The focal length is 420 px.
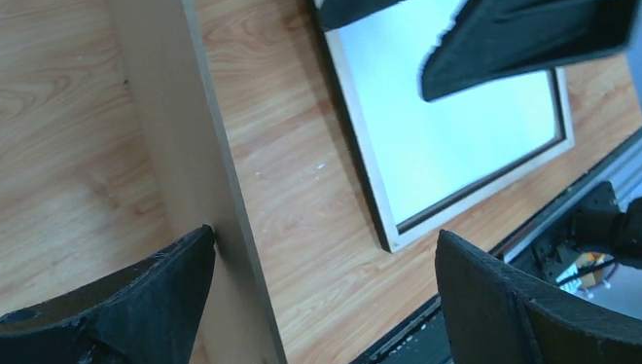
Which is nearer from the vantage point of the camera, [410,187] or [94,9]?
[94,9]

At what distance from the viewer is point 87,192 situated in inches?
14.21

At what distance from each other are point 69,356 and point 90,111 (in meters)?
0.348

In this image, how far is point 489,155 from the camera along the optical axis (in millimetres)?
534

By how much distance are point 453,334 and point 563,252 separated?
0.585 m

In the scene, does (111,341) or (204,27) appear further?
(204,27)

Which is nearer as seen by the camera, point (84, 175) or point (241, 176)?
point (84, 175)

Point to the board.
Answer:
[170, 104]

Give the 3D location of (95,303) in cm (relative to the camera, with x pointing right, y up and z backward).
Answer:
(-4.3, -2.3, -8.1)

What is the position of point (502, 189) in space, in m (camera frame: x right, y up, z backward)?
(0.248, -0.010, -0.569)

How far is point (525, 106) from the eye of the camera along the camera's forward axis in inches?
21.79

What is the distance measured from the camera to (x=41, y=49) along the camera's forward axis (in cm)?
34.7

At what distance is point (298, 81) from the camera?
443 millimetres

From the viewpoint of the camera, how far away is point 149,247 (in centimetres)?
38.2

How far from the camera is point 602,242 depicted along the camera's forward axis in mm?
579

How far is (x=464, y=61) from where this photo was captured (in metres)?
0.154

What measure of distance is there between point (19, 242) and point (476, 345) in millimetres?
368

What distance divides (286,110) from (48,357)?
390 mm
